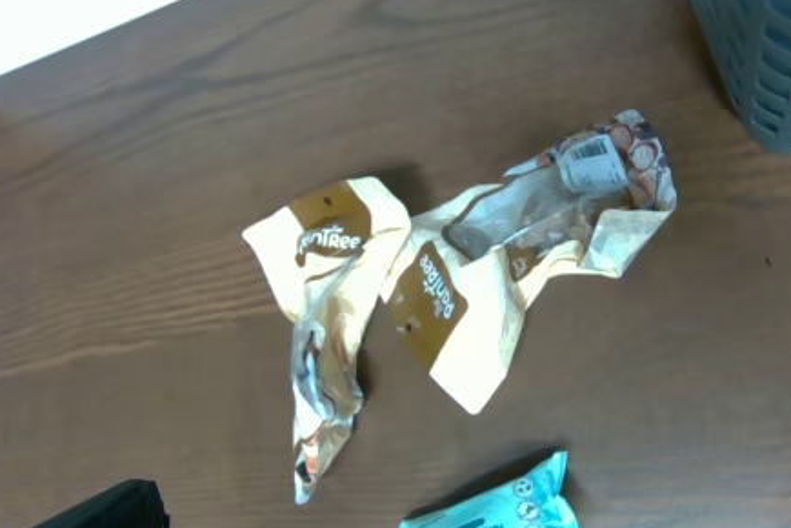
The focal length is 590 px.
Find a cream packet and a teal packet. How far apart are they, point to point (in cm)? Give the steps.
Cream packet: pixel (551, 224), depth ≈ 38.4 cm
Teal packet: pixel (506, 527), depth ≈ 34.0 cm
Gap across the image ≈ 18.3 cm
Depth gap = 38.4 − 34.0 = 4.4 cm
Straight-line distance = √(gap across the image² + depth gap²) = √(18.3² + 4.4²) = 18.8 cm
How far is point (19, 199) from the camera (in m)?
0.61
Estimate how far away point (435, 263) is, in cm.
39.9
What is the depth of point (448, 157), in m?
0.46
